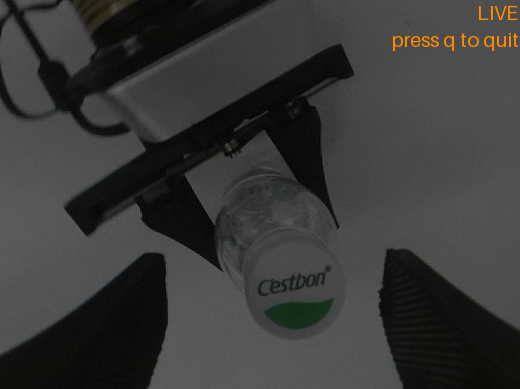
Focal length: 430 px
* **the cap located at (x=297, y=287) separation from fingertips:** 0.5 inches.
